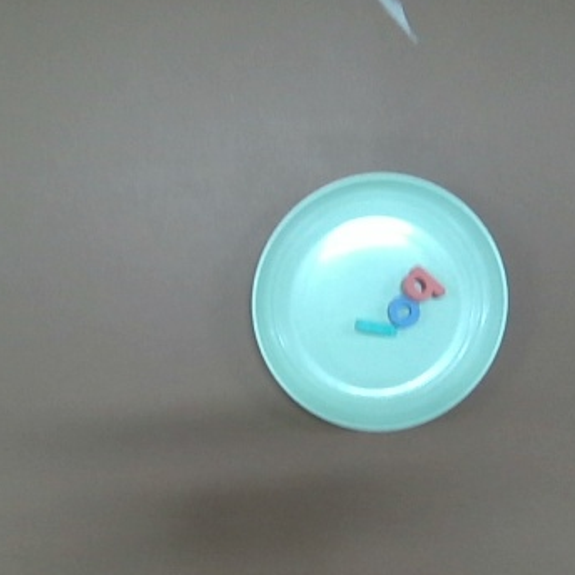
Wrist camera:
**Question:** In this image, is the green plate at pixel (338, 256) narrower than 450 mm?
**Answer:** yes

